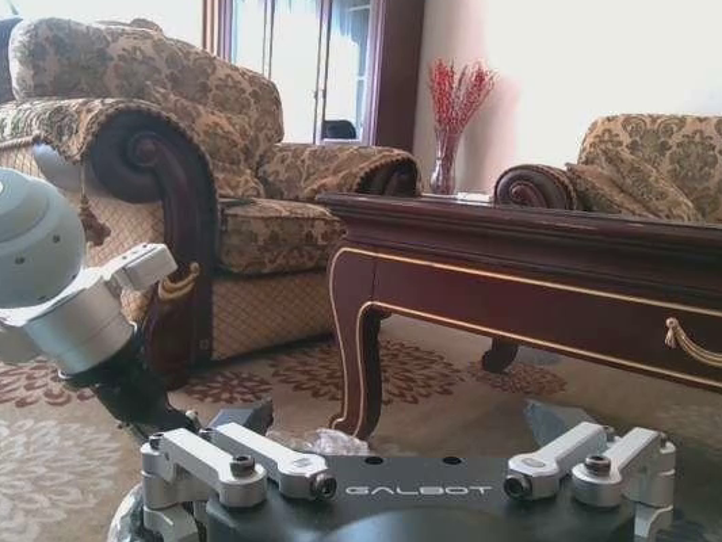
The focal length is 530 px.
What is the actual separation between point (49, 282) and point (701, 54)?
289.7cm

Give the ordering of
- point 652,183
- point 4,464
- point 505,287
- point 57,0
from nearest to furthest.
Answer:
point 505,287 < point 4,464 < point 652,183 < point 57,0

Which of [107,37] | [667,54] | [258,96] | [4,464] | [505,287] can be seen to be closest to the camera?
[505,287]

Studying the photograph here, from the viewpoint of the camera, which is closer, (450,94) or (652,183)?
(652,183)

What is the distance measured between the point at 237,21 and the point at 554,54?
7.279 ft

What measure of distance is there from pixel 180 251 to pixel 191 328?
197 mm

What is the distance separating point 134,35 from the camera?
5.778 feet

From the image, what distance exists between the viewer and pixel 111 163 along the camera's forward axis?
43.68 inches

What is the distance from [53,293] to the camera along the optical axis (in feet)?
1.242

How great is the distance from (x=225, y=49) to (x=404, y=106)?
1509mm

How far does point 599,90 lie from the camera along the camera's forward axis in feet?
8.874

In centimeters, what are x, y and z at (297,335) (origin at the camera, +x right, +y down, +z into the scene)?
(-19.4, 19.9, 163.2)

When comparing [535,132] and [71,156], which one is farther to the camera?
[535,132]

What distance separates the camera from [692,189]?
2.165 metres

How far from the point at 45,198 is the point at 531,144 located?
9.540ft

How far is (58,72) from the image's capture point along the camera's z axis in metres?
1.537

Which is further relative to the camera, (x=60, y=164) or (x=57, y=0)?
(x=57, y=0)

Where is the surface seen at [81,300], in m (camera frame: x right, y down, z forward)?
(-0.204, 0.022, 0.390)

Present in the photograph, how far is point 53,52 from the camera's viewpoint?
5.019 ft

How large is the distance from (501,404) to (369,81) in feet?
7.427

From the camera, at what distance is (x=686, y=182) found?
2.182 meters

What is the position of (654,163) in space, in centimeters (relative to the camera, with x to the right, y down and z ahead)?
(127.2, -46.6, 226.3)

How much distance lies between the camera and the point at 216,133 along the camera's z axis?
6.019ft
